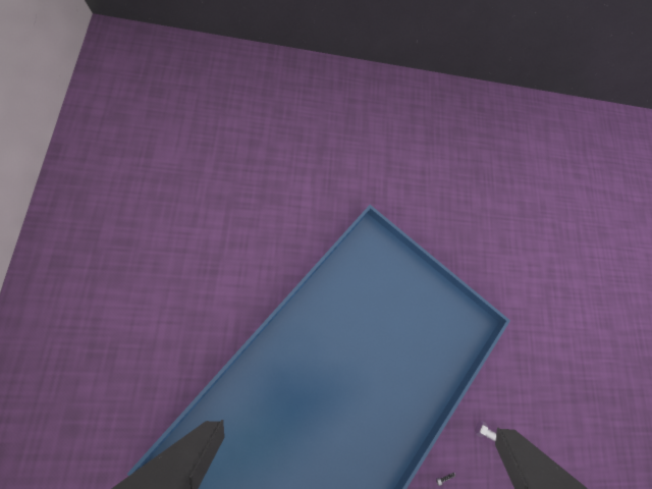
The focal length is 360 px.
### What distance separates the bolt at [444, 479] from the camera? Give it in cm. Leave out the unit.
32.4

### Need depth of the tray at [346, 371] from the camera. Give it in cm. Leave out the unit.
34.8

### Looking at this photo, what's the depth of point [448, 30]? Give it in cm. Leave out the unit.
39.8

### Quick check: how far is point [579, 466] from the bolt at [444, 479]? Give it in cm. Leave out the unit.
14.6

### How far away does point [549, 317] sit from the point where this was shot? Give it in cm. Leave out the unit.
37.7

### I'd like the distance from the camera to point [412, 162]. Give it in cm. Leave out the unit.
42.0

